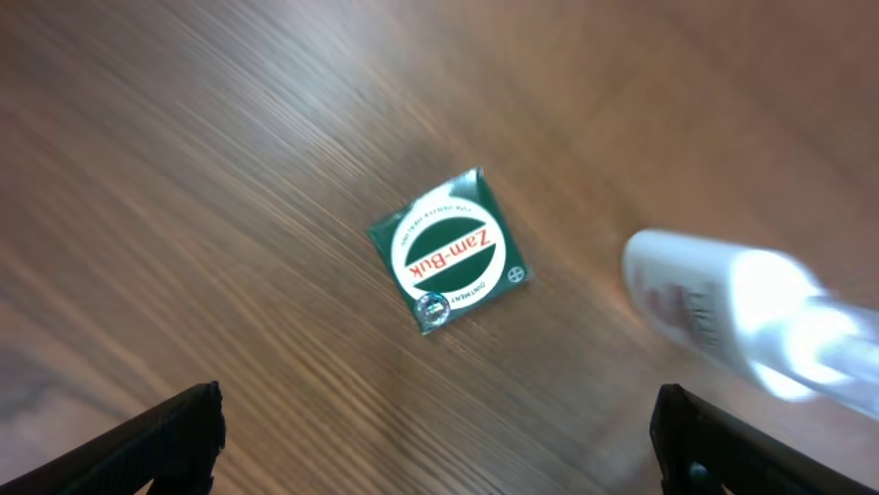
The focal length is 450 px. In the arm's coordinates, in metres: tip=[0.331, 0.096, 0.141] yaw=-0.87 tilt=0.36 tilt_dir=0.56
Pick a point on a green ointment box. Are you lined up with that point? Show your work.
Green ointment box: pixel (444, 242)
Spot straight below the gripper: (427, 289)
Gap right in the picture ≈ 0.008 m
Gap up in the picture ≈ 0.023 m
Picture right, in the arm's axes = (cos(yaw), sin(yaw)) = (cos(-0.87), sin(-0.87)) = (0.645, -0.764)
Picture up, in the arm's axes = (-sin(yaw), cos(yaw)) = (0.764, 0.645)
Move = gap right × picture right + gap up × picture up = 0.008 × (0.645, -0.764) + 0.023 × (0.764, 0.645) = (0.023, 0.009) m
Target = tip + move = (0.331, 0.096) + (0.023, 0.009) = (0.354, 0.105) m
Length of the move = √(0.023² + 0.009²) = 0.025 m
Lined up (within 0.02 m)? 0.025 ≥ 0.02, so no
